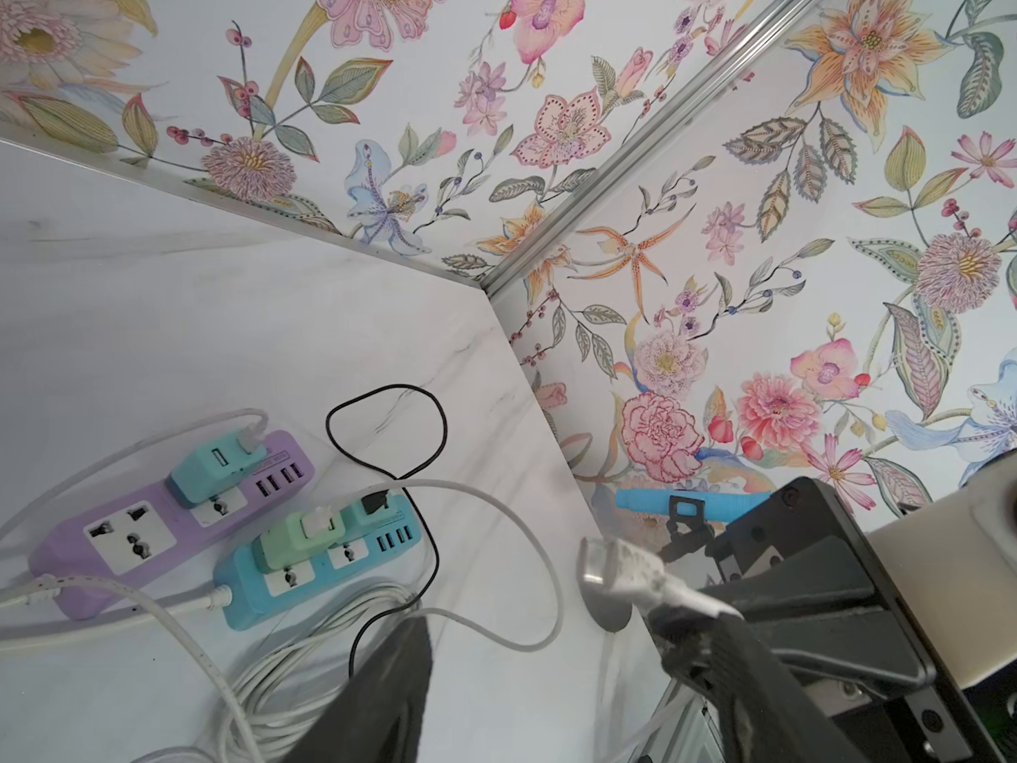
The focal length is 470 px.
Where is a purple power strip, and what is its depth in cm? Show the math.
Pixel: (126, 541)
Opposite edges: (156, 482), (189, 558)
Size in pixels = √((189 − 156)² + (558 − 482)²) = 83 px
Actual size ≈ 5.1 cm
Distance from the camera = focal length × actual size / size in pixels = 470 × 5.1 / 83 = 28.9 cm
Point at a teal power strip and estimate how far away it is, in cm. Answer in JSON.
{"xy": [305, 582], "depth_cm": 34.8}
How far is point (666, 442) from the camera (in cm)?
80.2
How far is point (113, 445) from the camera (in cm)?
32.4
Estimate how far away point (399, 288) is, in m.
0.688
